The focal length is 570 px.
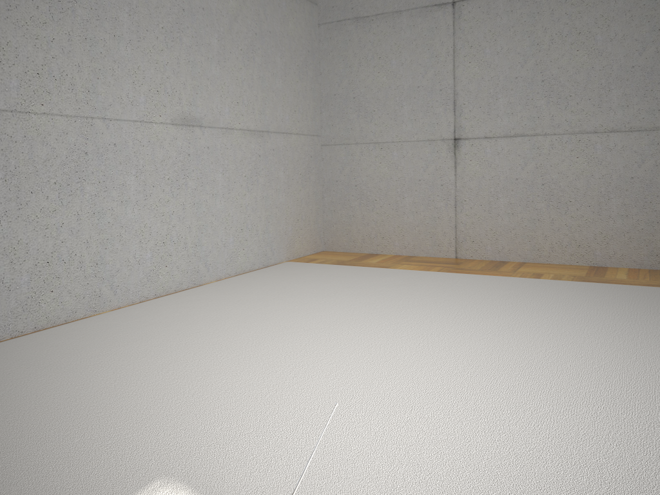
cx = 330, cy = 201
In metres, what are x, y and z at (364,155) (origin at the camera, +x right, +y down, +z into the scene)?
(0.34, -0.46, 5.61)

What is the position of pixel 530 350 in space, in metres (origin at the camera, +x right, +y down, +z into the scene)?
(0.91, 0.68, 2.59)

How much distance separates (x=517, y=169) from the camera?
4924mm

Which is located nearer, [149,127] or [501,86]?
[149,127]

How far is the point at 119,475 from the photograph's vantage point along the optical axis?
1.60 metres

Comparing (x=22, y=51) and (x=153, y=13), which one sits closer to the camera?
(x=22, y=51)

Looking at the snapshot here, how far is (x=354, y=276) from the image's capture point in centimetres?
446

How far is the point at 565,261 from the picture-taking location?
15.7 ft

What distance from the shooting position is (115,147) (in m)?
3.57

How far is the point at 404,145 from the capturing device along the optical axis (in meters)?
5.41

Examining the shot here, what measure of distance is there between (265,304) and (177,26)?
2057mm

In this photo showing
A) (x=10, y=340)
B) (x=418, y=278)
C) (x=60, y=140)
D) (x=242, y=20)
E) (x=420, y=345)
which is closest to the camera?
(x=420, y=345)

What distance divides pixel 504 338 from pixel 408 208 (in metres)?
2.72

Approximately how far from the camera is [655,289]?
3784mm

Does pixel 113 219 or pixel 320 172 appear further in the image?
pixel 320 172

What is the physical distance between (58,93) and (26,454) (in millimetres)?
2116

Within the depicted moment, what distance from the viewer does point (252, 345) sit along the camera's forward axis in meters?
2.76

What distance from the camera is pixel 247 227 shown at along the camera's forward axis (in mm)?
4761

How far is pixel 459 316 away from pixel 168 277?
201cm

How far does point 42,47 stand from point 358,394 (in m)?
2.51

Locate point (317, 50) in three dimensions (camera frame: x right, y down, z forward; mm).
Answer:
(-127, -1532, 5768)

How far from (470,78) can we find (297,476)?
13.7 ft

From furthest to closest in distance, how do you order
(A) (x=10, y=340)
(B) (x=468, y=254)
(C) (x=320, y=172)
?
(C) (x=320, y=172), (B) (x=468, y=254), (A) (x=10, y=340)
